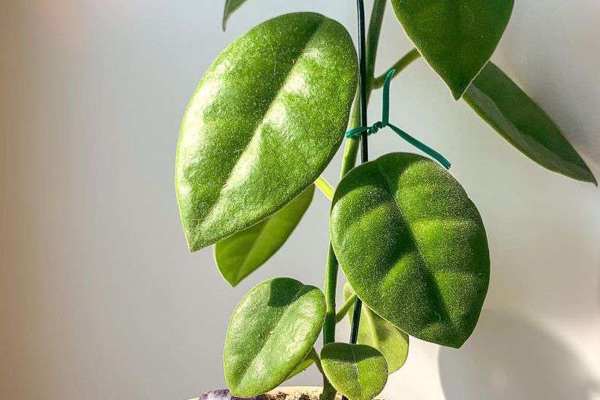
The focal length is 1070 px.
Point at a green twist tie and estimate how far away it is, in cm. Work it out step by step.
Location: (395, 128)
Opposite edges: (383, 113), (448, 167)
Apparent size = √((448 − 383)² + (167 − 113)²) = 85 px
Actual size ≈ 2.2 cm
Depth = focal length × actual size / apparent size = 1070 × 2.2 / 85 = 27.7 cm
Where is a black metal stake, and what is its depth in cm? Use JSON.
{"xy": [363, 160], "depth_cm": 27.9}
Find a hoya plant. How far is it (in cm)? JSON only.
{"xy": [325, 110], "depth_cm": 25.2}
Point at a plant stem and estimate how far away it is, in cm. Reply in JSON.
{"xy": [352, 122], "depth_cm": 29.2}
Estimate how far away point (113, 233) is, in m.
0.389
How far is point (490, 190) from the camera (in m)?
0.336
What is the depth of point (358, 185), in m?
0.260
